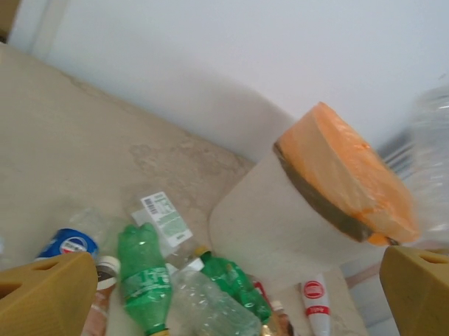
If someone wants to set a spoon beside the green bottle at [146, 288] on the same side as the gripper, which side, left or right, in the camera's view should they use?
right
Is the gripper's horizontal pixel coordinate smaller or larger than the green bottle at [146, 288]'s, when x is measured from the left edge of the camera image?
larger
